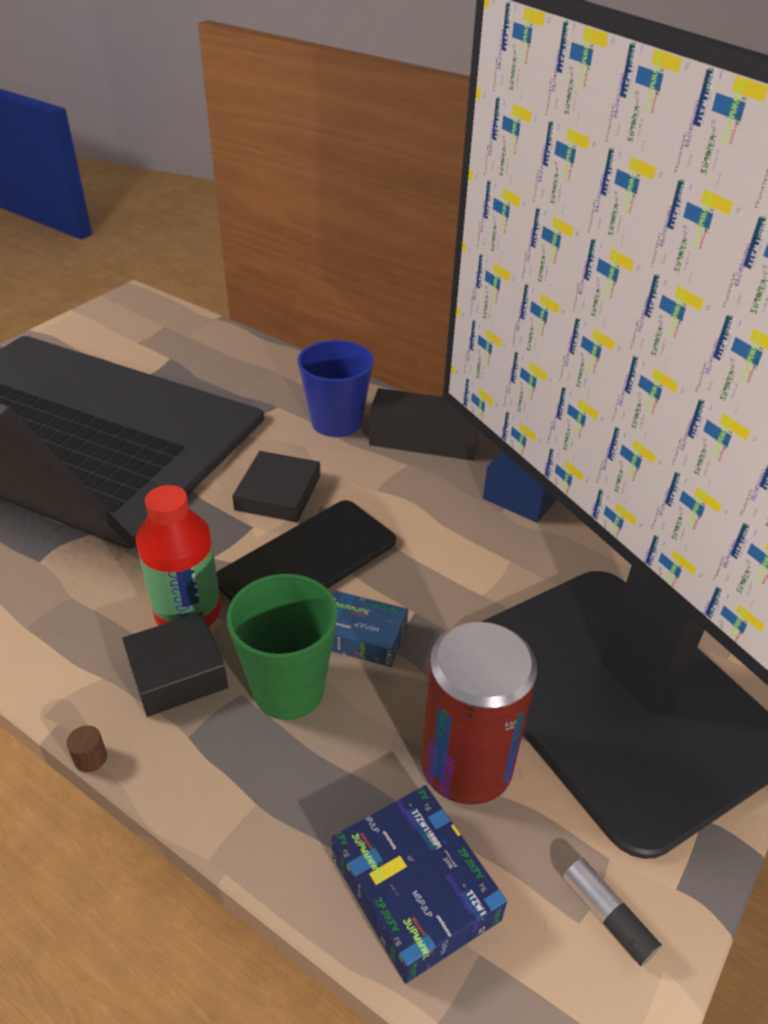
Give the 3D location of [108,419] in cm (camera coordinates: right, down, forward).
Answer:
(-28.9, -9.7, 88.1)

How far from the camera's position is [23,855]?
46.59 inches

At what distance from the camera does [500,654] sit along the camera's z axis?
52.2 centimetres

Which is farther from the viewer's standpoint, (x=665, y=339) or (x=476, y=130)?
(x=476, y=130)

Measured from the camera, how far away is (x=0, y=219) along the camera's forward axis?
277.0 centimetres

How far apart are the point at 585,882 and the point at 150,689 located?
0.323 metres

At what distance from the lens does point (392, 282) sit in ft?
3.660

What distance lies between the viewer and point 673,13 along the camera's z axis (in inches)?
88.95

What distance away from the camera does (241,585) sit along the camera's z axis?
0.715 m

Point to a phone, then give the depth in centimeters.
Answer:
(314,549), 74.9 centimeters

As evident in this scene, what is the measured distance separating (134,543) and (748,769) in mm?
529

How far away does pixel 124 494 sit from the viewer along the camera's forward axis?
0.791 metres

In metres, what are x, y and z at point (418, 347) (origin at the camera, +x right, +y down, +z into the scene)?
(0.047, -0.225, 1.151)

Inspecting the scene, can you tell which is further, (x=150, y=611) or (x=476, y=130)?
(x=150, y=611)

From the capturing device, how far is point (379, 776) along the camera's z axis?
59.3 centimetres

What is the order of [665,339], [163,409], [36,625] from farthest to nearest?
[163,409]
[36,625]
[665,339]

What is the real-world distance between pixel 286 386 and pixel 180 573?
0.374m

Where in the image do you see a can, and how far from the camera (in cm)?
(476, 711), 50.2 cm

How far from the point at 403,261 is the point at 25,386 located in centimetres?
48.6
